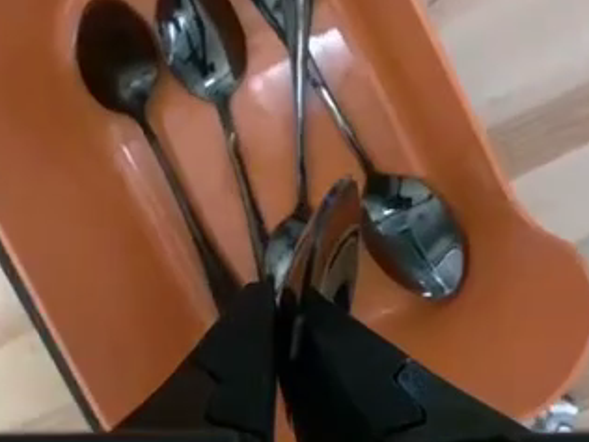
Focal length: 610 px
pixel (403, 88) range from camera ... 31.7 cm
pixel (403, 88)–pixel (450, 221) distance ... 7.2 cm
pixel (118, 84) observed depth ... 31.3 cm
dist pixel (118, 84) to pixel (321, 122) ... 11.1 cm
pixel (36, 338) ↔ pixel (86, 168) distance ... 12.1 cm
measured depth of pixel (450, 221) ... 30.2 cm
